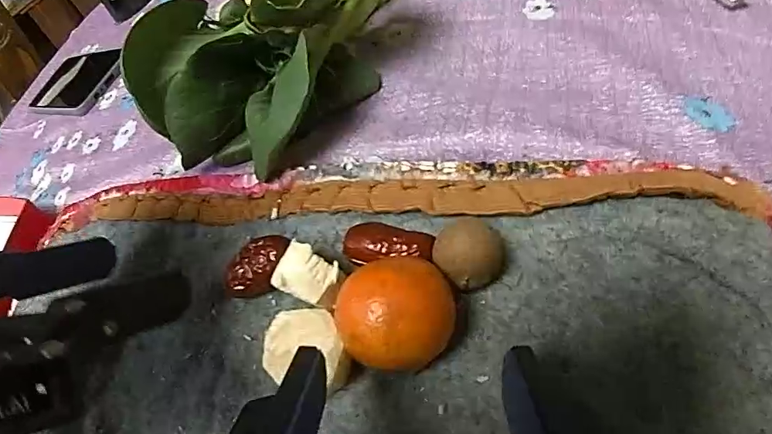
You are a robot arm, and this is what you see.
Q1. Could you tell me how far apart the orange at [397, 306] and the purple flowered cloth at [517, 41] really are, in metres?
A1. approx. 0.158 m

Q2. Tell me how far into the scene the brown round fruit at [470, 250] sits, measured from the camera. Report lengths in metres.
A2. approx. 0.138 m

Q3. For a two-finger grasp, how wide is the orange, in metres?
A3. approx. 0.034 m

